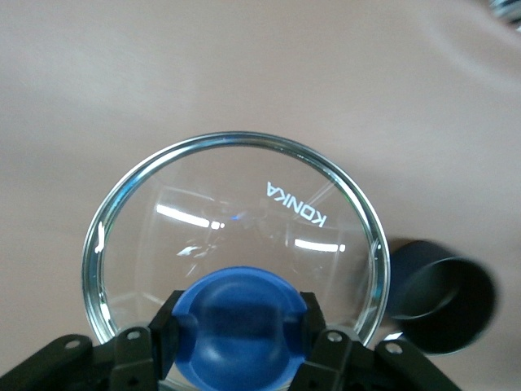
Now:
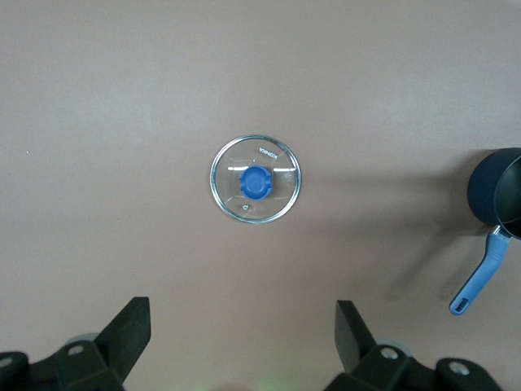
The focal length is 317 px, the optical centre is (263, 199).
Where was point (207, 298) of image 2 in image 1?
hidden
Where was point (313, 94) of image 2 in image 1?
[222, 125]
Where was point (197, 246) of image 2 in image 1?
[43, 281]
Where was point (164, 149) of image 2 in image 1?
[11, 152]
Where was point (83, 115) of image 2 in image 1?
out of view
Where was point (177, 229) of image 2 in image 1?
[17, 256]
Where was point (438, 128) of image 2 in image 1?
hidden
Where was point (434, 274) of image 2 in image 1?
hidden
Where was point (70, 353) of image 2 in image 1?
on the gripper
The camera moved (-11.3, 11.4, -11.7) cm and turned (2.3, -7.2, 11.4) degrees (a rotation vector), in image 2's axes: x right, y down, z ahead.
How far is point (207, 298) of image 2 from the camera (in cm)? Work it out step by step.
Same point in image 1: hidden, so can't triangulate
Depth ~ 65.9 cm
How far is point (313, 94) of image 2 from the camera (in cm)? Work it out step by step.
Same point in image 1: (222, 125)
Lens distortion: small
With the camera's turn undone = (222, 125) rotated by (-2.3, 7.2, -11.4) degrees = (250, 144)
Parallax in x = 250 - 313 = -63 px
Pixels from centre = 250 - 263 = -13 px
Depth = (focal length * move right - pixels from centre * move ahead) / parallax = (317 * (-11.3) - (-13) * (-11.7)) / (-63) = (-3582.1 - 152.1) / (-63) = -3734.2 / (-63) = 59.3 cm
